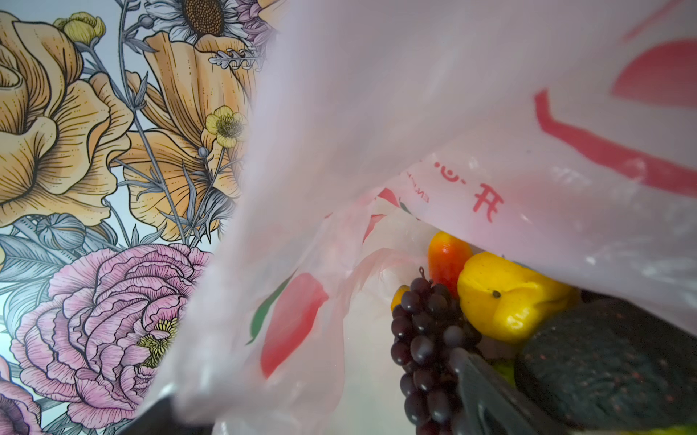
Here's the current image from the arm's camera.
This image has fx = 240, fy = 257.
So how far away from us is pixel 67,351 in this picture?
approx. 380mm
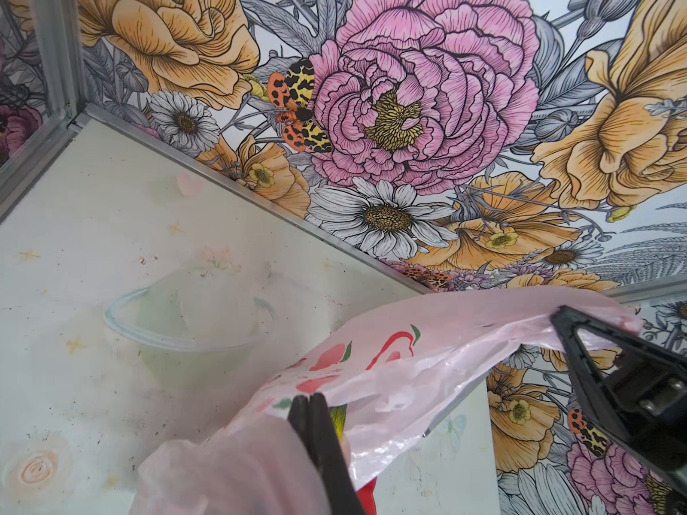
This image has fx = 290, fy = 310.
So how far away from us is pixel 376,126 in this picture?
approx. 483mm
